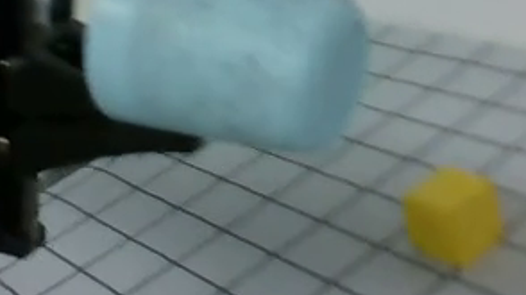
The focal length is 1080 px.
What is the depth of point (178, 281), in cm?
58.5
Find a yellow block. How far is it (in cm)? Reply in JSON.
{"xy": [453, 211], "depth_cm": 53.3}
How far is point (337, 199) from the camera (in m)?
0.612
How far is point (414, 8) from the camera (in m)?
0.769
